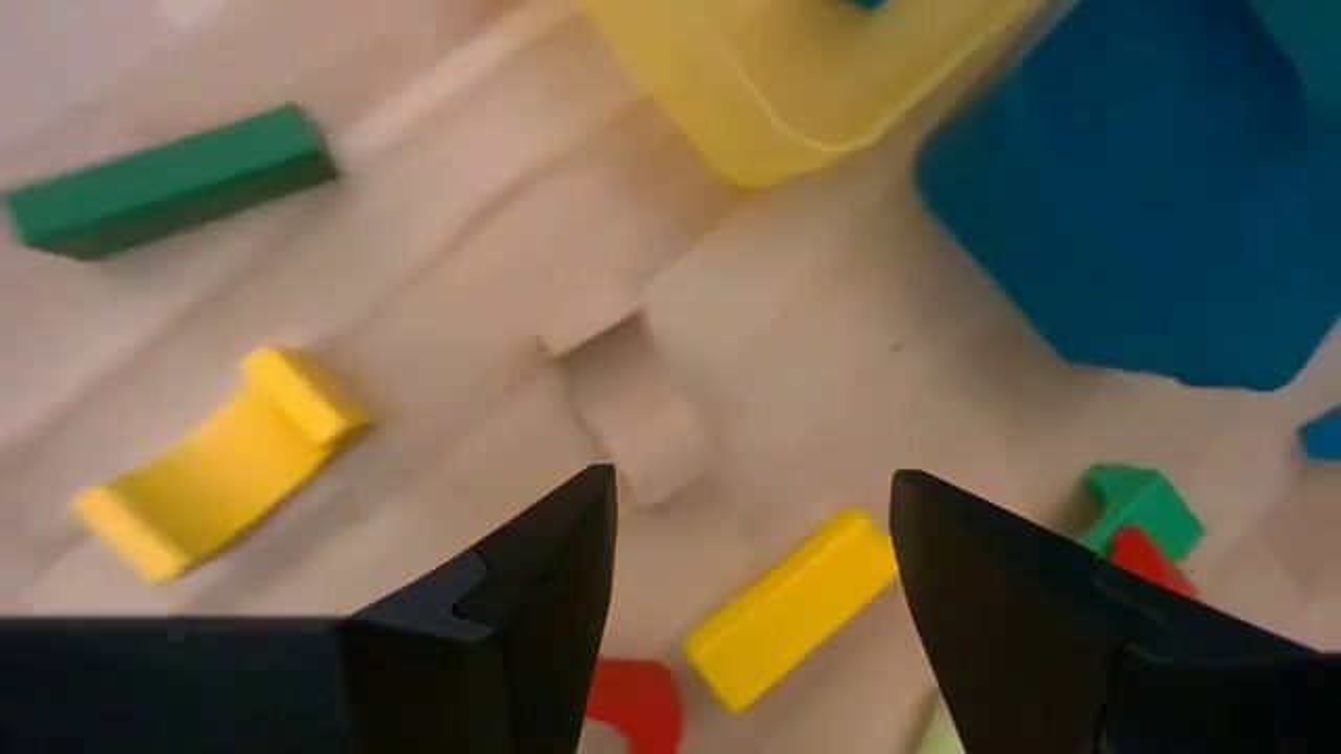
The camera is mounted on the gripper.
Q1. Verify: width of the green block near (133, 200) > 2 in?
A1. no

Q2. Give me the direct distance from the green block near (133, 200) to the yellow block near (757, 639). Use inches.
A2. 8.4

Q3. farther from camera: the green block near (133, 200) or the yellow block near (757, 639)?
A3. yellow block

